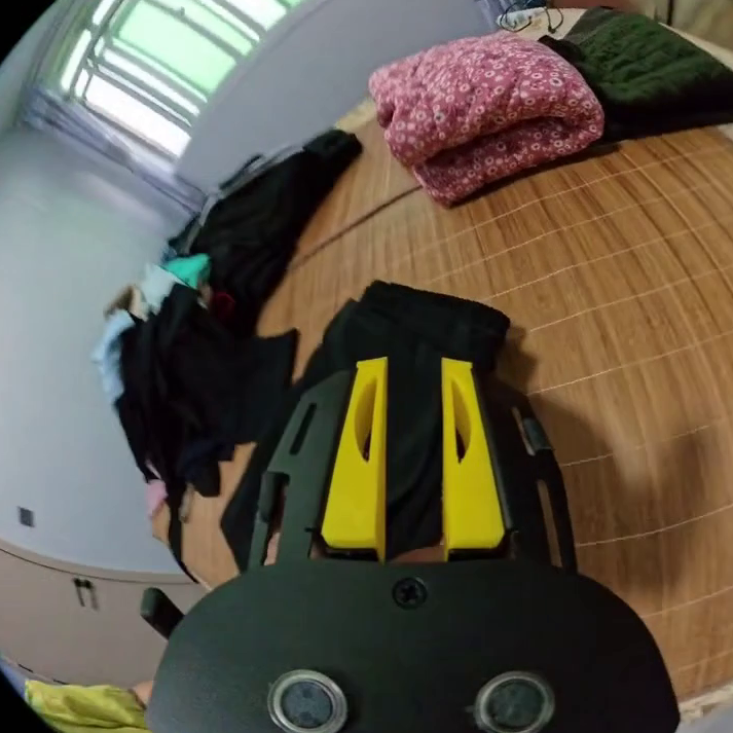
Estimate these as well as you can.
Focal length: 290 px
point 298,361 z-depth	502 mm
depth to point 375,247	460 mm
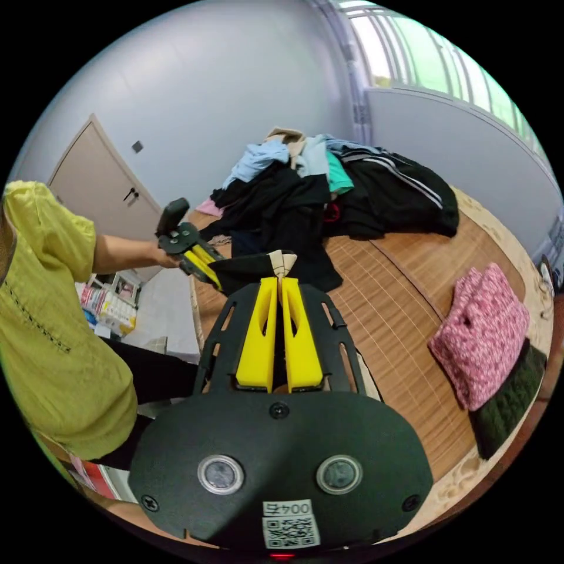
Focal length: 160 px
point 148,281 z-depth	2224 mm
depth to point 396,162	430 mm
